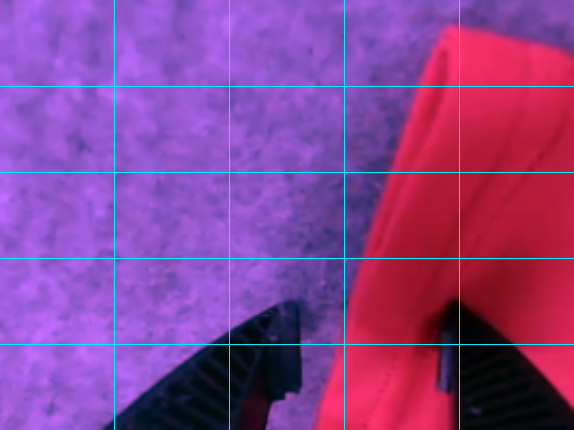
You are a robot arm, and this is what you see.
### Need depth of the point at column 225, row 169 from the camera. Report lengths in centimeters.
10.4 cm or so.

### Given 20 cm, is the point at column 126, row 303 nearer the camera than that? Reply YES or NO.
YES

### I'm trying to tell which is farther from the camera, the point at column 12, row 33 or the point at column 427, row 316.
The point at column 427, row 316 lies farther out.

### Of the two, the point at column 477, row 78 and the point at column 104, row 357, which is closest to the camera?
Closer: the point at column 477, row 78

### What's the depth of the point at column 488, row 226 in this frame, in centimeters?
Approximately 10.4 cm.

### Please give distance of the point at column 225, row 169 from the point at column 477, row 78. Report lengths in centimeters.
About 4.3 cm, straight-line.

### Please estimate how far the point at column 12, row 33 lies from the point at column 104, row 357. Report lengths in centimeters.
My estimate is 6.8 cm.

